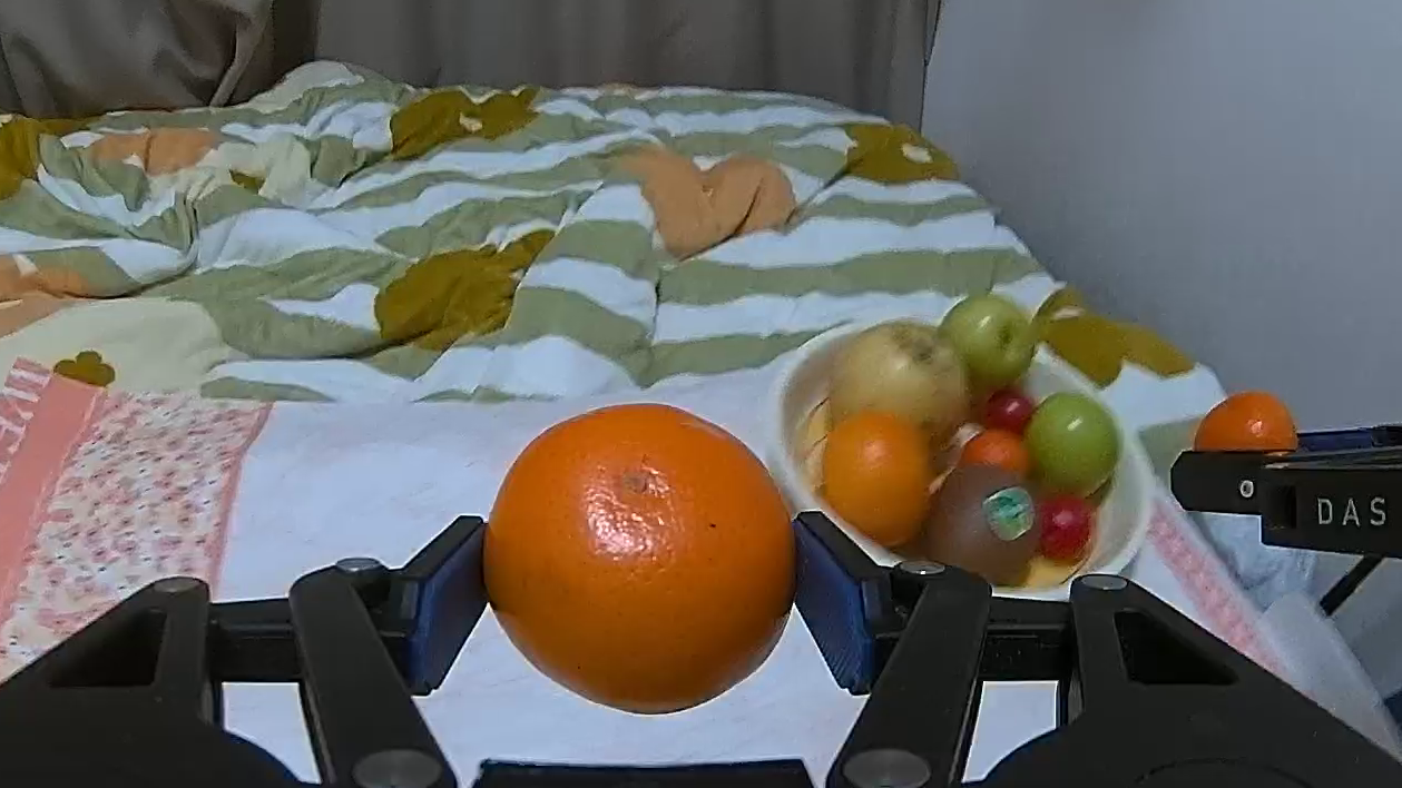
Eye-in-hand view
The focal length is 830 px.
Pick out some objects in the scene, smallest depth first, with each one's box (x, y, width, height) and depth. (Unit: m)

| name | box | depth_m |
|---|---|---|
| white bowl | [771, 323, 384, 276] | 0.353 |
| green apple | [1024, 392, 95, 104] | 0.363 |
| green apple | [941, 294, 95, 106] | 0.402 |

